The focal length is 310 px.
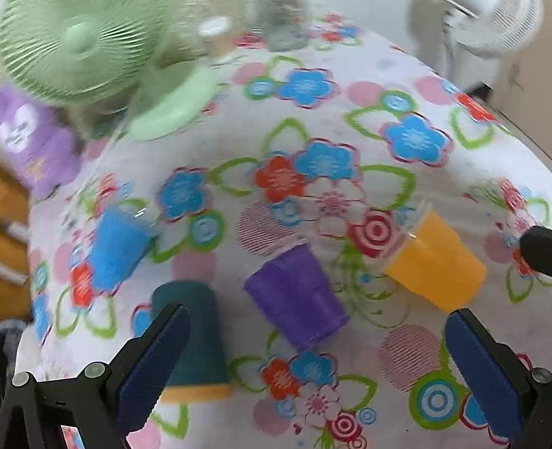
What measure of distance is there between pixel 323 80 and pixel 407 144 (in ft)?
0.532

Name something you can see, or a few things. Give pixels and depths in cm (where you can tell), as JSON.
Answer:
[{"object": "flowered tablecloth", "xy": [313, 394], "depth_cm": 24.0}, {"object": "teal cup", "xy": [196, 336]}, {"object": "orange cup", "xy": [438, 264], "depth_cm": 20.3}, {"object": "blue cup", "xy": [116, 249], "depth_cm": 29.8}, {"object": "purple cup", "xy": [296, 294], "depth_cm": 22.2}]

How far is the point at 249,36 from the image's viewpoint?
502 mm

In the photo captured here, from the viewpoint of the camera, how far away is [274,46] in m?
0.445

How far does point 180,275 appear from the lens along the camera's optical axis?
320 millimetres

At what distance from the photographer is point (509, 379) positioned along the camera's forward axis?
0.057 meters

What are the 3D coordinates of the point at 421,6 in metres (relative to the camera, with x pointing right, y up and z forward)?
(0.380, 0.608, 0.617)

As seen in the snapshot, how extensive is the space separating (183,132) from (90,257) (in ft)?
0.717

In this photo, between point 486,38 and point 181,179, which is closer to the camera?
point 181,179

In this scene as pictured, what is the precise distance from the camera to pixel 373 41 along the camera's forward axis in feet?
1.380

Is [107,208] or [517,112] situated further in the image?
[517,112]

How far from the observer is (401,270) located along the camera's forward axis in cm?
21.7

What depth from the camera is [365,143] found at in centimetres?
33.6

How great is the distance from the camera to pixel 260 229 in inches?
12.61

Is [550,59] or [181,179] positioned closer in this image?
[181,179]

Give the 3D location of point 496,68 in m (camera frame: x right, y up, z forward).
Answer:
(0.963, 0.707, 0.974)

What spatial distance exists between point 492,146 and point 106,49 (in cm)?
45.5

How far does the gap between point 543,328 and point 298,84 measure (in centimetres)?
43.3
